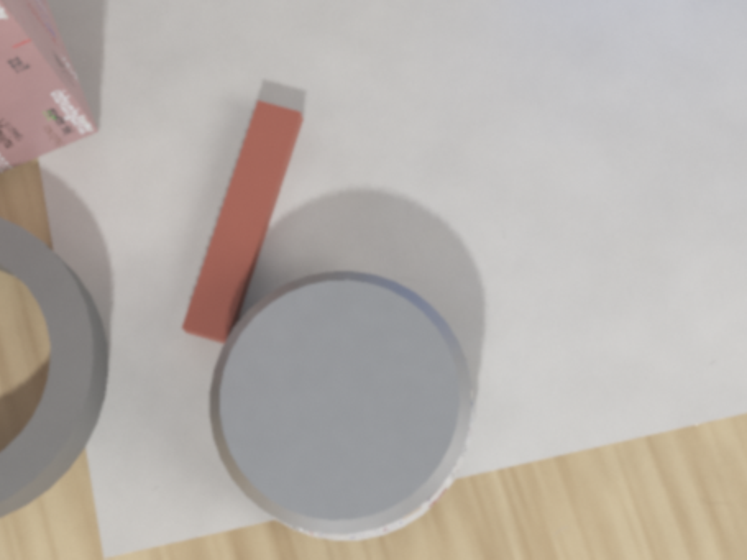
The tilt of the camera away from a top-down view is 13 degrees.
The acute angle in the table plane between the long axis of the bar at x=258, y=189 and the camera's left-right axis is 73 degrees.
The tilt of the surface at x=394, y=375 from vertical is 90 degrees.
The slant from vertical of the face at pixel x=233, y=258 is 90 degrees.
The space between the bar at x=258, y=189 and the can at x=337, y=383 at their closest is 0.005 m.
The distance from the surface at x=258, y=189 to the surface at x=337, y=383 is 0.082 m.
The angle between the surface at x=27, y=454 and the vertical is 90 degrees.
